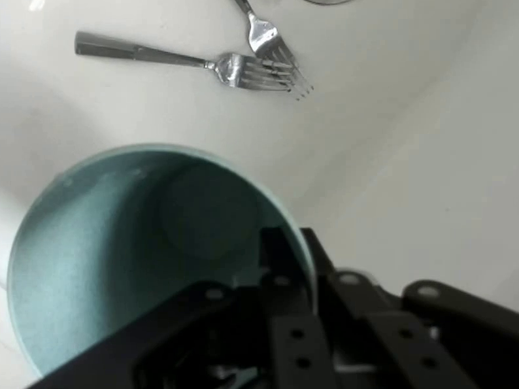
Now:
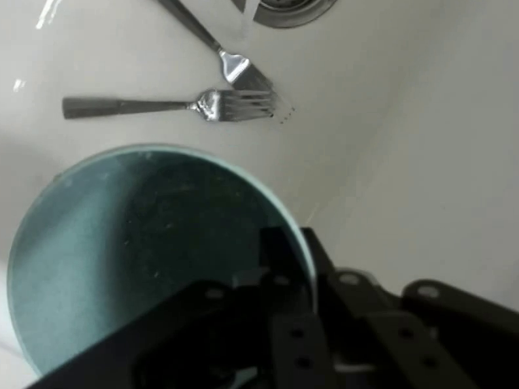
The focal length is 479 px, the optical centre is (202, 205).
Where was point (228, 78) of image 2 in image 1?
[252, 44]
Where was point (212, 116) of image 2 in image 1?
[230, 80]
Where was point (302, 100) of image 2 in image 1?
[322, 81]
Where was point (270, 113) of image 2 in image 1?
[288, 87]
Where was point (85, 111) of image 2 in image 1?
[99, 49]
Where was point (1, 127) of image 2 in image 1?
[8, 48]
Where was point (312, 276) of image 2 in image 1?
on the gripper
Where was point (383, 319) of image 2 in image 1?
on the gripper
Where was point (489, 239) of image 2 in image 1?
[492, 246]
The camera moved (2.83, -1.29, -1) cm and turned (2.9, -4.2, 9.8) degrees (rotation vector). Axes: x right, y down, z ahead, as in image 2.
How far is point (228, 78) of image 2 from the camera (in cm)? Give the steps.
Same point in image 1: (252, 44)
Lens distortion: small
With the camera's turn undone = (252, 44) rotated by (-2.9, 4.2, -9.8) degrees = (261, 60)
Shift in x = 261 - 228 = 33 px
Pixels from centre = 261 - 202 = 59 px
Depth = (focal length × move right - pixels from centre × move ahead) / shift = (479 × 2.83 - 59 × (-1)) / 33 = (1355.57 - (-59)) / 33 = 1414.57 / 33 = 42.9 cm
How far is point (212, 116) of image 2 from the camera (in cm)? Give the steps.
Same point in image 1: (230, 80)
Lens distortion: small
With the camera's turn undone = (230, 80) rotated by (-2.9, 4.2, -9.8) degrees = (245, 99)
Shift in x = 245 - 212 = 33 px
Pixels from centre = 245 - 202 = 43 px
Depth = (focal length × move right - pixels from centre × move ahead) / shift = (479 × 2.83 - 43 × (-1)) / 33 = (1355.57 - (-43)) / 33 = 1398.57 / 33 = 42.4 cm
